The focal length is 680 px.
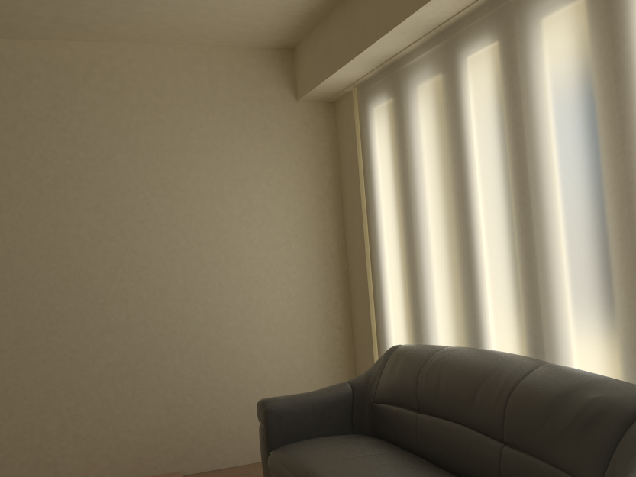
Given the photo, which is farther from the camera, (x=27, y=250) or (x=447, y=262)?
(x=27, y=250)

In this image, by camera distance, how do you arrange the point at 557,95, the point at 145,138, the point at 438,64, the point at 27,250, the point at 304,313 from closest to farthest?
the point at 557,95 → the point at 438,64 → the point at 27,250 → the point at 145,138 → the point at 304,313

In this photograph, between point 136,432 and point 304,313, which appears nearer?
point 136,432

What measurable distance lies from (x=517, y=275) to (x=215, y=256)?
2.28m

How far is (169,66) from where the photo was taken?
15.6 ft

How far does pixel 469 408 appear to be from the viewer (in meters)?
2.92

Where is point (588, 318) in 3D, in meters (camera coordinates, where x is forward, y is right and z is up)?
(2.82, 1.11, -0.33)

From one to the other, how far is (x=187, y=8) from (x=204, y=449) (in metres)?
2.93

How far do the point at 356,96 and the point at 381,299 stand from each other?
147cm

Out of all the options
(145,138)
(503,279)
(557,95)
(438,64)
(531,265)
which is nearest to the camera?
(557,95)

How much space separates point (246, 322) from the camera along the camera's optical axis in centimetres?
484

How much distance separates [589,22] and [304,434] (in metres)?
2.48

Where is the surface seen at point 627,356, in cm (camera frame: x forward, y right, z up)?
(265, 119, -45)

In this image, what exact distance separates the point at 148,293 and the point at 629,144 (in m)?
3.18

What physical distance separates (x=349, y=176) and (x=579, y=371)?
107 inches

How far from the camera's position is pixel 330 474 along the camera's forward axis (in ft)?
9.80

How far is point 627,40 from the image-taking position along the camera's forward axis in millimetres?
2546

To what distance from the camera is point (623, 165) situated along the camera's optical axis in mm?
2602

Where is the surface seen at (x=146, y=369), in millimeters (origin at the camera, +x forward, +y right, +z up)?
(4573, -1161, -886)

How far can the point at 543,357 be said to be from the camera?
10.2 feet

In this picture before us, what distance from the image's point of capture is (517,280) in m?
3.24

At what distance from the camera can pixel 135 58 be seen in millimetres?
4665
